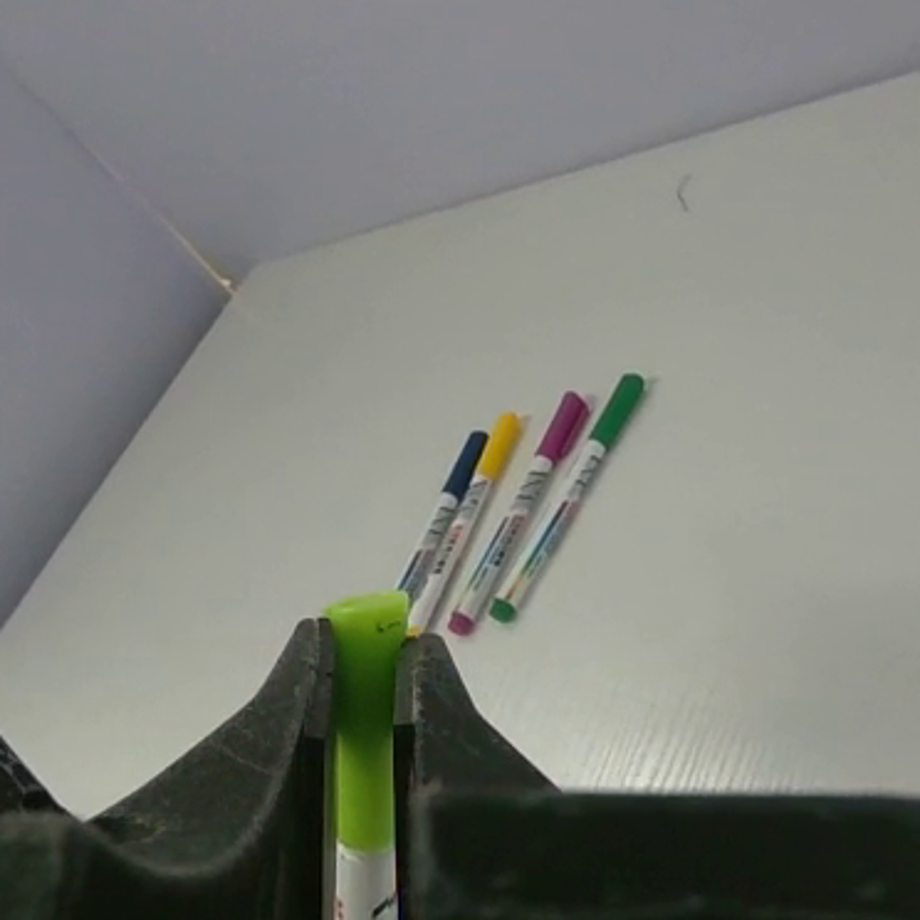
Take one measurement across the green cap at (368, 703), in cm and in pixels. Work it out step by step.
Physical span ≈ 4.0 cm
Edge pixels: (368, 594), (368, 849)
Apparent span = 849 − 594 = 255 px
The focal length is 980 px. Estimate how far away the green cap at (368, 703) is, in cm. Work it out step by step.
Distance = focal length × physical span ÷ apparent span = 980 × 4.0 ÷ 255 = 15.4 cm
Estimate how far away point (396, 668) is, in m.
0.130
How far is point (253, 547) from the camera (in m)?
0.611
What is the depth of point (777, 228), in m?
0.493
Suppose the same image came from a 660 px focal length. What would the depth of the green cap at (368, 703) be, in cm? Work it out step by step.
Distance = focal length × physical span ÷ apparent span = 660 × 4.0 ÷ 255 = 10.4 cm
